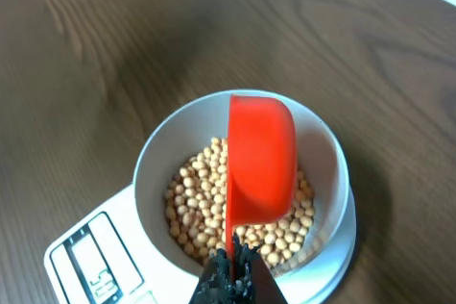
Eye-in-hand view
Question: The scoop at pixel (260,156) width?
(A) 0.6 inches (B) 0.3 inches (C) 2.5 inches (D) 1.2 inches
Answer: (D) 1.2 inches

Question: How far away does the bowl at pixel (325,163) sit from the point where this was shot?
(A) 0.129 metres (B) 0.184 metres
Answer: (B) 0.184 metres

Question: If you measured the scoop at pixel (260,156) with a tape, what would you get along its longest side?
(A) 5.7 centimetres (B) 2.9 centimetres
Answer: (A) 5.7 centimetres

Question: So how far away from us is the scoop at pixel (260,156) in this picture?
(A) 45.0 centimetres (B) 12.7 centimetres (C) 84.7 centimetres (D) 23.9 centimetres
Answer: (B) 12.7 centimetres

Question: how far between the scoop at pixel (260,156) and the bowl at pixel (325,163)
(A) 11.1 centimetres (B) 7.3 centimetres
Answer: (B) 7.3 centimetres

